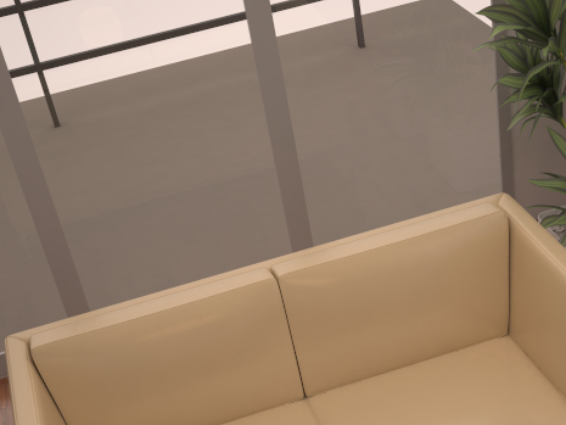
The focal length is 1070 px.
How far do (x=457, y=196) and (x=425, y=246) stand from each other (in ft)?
4.80

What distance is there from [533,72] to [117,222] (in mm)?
1800

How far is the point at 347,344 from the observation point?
3.54 metres

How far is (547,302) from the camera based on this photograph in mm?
3392

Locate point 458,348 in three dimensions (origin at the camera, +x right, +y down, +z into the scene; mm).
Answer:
(604, 465, 3660)

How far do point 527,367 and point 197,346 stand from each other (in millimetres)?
1095

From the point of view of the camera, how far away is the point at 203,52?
4.35 metres

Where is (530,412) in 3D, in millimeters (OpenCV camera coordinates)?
(774, 618, 3288)

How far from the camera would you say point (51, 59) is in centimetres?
420

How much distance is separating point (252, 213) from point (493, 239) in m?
1.39

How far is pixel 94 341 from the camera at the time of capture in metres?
3.35

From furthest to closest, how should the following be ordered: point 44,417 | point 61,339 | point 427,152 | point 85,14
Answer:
1. point 427,152
2. point 85,14
3. point 61,339
4. point 44,417

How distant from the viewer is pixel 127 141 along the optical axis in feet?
14.5

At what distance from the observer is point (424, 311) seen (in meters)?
3.57

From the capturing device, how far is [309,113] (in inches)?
180

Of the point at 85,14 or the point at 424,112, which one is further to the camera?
the point at 424,112

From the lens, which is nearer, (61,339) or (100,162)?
(61,339)

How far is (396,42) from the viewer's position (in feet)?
14.9

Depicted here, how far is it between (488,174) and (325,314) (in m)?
1.72

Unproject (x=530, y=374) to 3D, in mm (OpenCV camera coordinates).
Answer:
(813, 526, 3472)

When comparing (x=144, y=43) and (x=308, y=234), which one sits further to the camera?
(x=308, y=234)

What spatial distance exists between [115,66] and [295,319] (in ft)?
4.47

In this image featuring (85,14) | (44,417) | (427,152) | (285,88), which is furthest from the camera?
(427,152)
